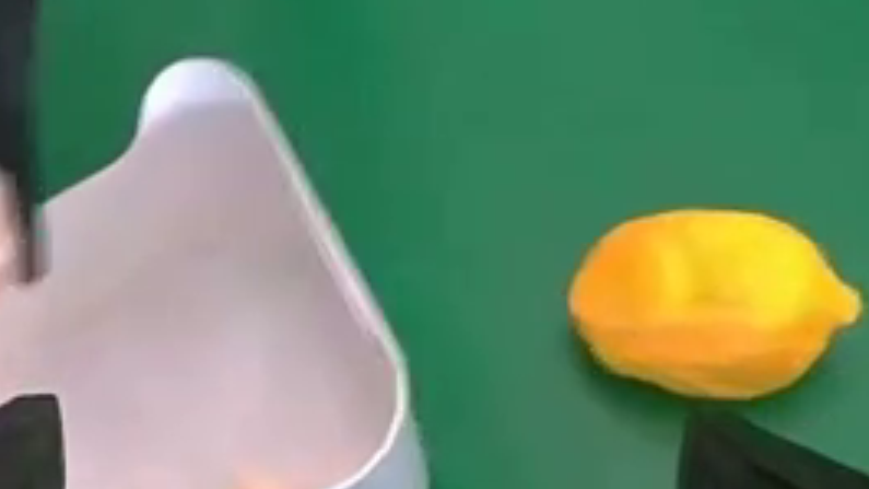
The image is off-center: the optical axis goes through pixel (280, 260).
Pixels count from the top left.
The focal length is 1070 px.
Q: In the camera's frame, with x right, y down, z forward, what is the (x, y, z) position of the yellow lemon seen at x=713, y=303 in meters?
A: (0.107, 0.011, 0.264)
